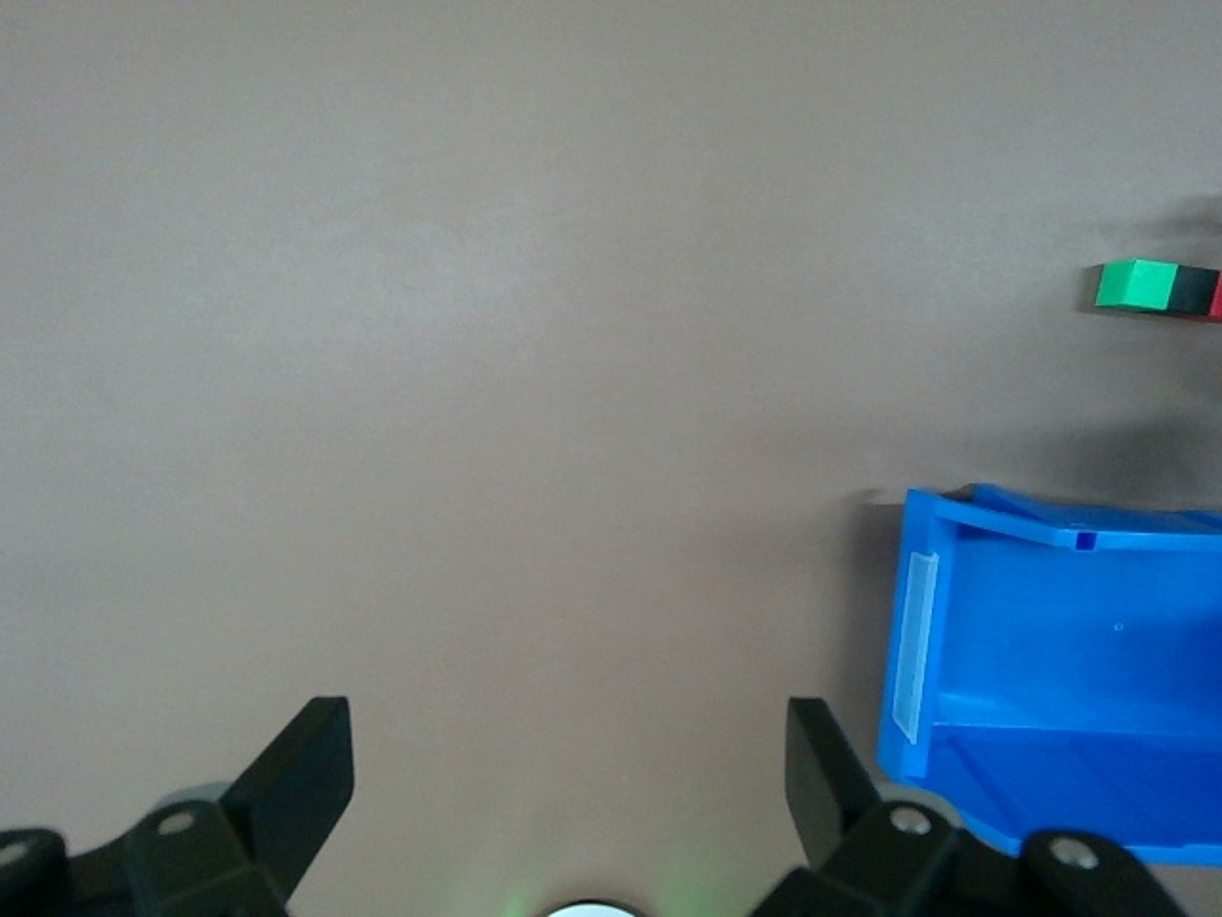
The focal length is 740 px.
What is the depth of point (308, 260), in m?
0.607
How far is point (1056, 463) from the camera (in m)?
0.618
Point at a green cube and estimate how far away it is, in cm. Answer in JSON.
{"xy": [1131, 285], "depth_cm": 54.7}
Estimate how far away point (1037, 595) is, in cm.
63.7
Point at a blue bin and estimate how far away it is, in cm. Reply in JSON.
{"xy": [1054, 696], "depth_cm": 65.2}
